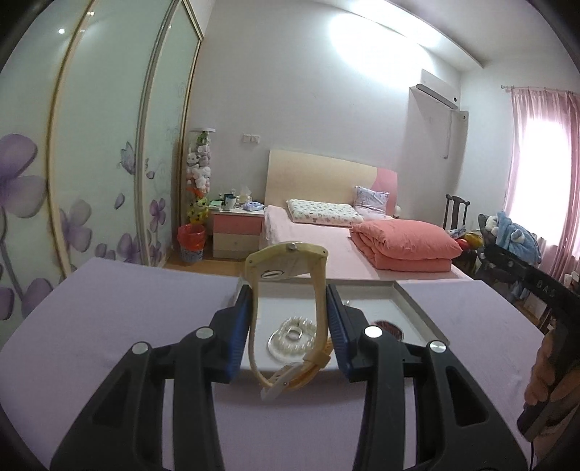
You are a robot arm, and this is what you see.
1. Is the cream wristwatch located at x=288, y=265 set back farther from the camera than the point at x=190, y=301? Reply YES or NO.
NO.
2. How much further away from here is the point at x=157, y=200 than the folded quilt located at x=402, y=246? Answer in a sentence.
The difference in camera distance, the point at x=157, y=200 minus the folded quilt located at x=402, y=246, is 1.2 ft.
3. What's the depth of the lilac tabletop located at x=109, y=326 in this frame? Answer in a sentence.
The range from the camera to the lilac tabletop located at x=109, y=326 is 0.8 ft.
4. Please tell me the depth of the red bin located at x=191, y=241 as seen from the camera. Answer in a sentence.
The distance between the lens and the red bin located at x=191, y=241 is 5.9 ft.
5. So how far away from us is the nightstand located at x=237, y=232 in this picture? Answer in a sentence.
The distance between the lens and the nightstand located at x=237, y=232 is 6.4 ft.
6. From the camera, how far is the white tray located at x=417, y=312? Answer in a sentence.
The camera's distance to the white tray located at x=417, y=312 comes out to 1.1 ft.
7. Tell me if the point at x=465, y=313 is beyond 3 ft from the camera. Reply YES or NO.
NO.
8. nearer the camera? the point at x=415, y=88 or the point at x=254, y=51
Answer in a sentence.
Between the point at x=254, y=51 and the point at x=415, y=88, the nearer to the camera turns out to be the point at x=254, y=51.
